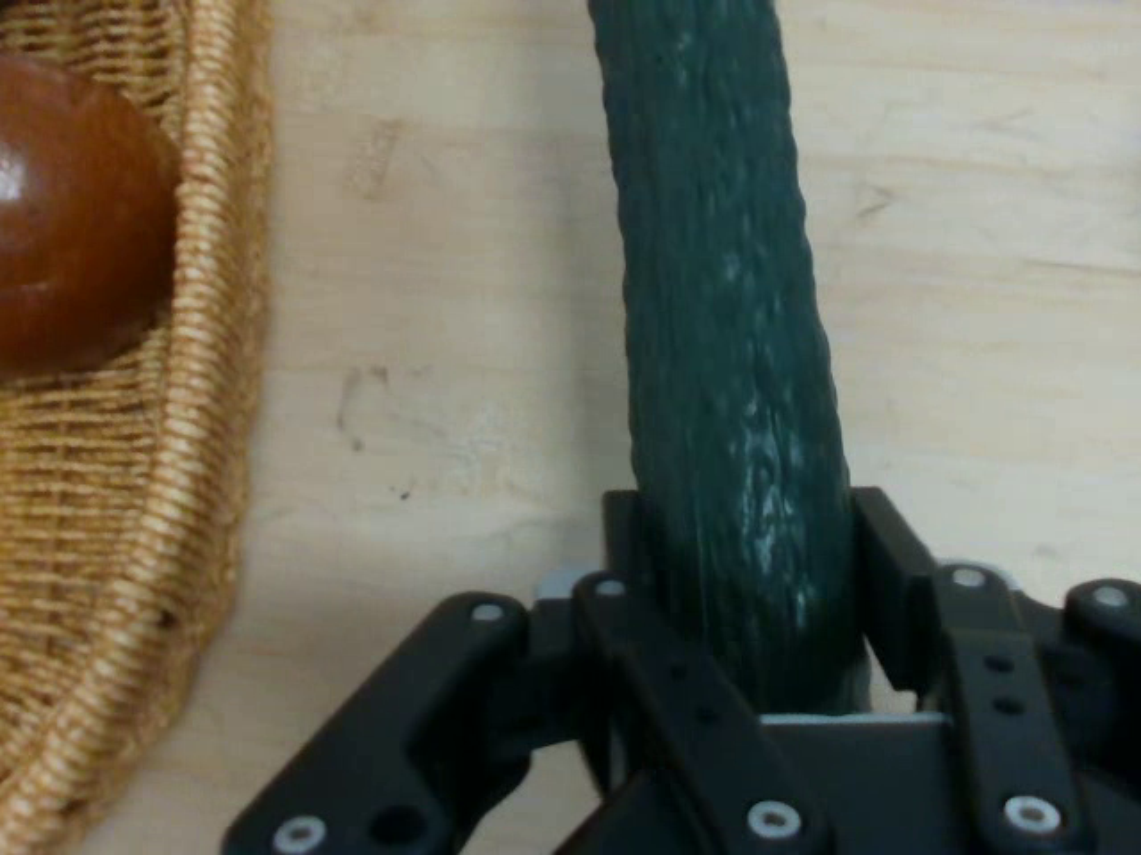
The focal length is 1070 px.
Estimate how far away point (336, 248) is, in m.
0.28
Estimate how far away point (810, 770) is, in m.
0.11
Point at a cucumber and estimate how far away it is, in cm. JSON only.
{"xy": [735, 423], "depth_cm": 16.7}
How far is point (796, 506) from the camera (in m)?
0.17
